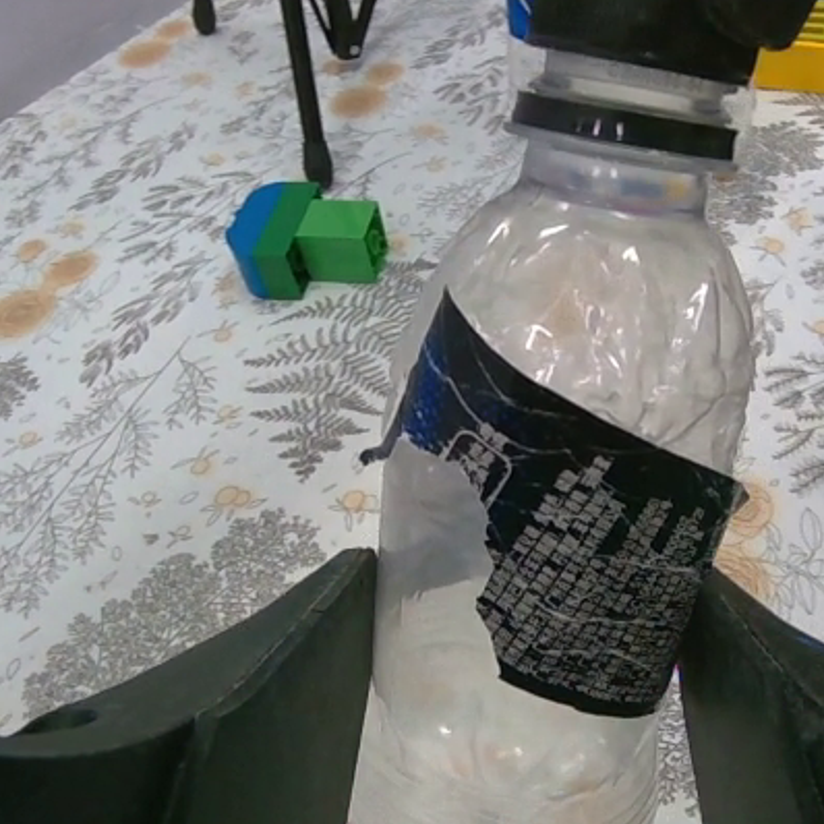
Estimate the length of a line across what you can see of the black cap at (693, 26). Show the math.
Real size ≈ 3.2 cm
Edge pixels: (531, 26), (800, 26)
Size in pixels = 800 − 531 = 269 px
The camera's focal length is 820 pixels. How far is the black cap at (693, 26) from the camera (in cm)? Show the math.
Distance from the camera = focal length × real size / size in pixels = 820 × 3.2 / 269 = 9.8 cm
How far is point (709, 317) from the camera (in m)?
0.10
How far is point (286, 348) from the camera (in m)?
0.43
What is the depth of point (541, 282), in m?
0.10
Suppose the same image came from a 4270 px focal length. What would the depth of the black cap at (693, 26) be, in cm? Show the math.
Distance from the camera = focal length × real size / size in pixels = 4270 × 3.2 / 269 = 50.8 cm
